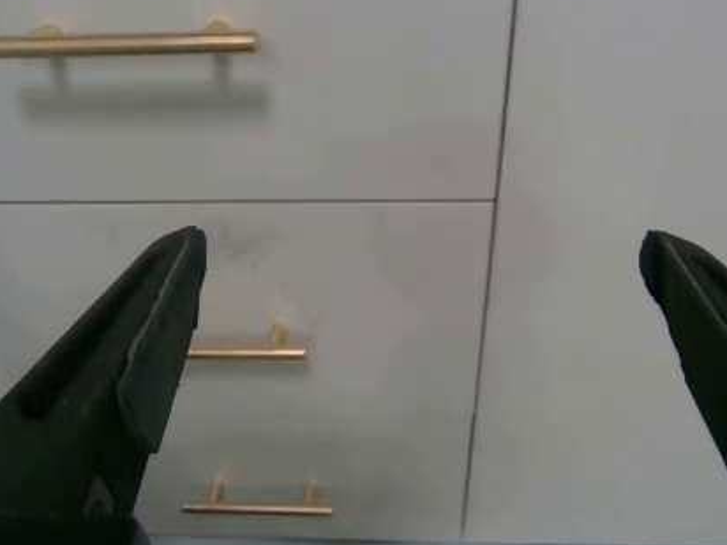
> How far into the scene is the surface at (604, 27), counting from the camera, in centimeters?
Seen from the camera, the surface at (604, 27) lies at a depth of 29.3 cm.
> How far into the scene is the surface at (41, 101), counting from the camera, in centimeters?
Seen from the camera, the surface at (41, 101) lies at a depth of 33.3 cm.
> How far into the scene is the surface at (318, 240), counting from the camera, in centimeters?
Seen from the camera, the surface at (318, 240) lies at a depth of 39.3 cm.
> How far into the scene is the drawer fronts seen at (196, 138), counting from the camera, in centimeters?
Seen from the camera, the drawer fronts seen at (196, 138) lies at a depth of 34.5 cm.
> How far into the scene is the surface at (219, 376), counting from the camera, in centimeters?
Seen from the camera, the surface at (219, 376) lies at a depth of 49.5 cm.
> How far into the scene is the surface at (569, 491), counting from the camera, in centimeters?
Seen from the camera, the surface at (569, 491) lies at a depth of 61.9 cm.
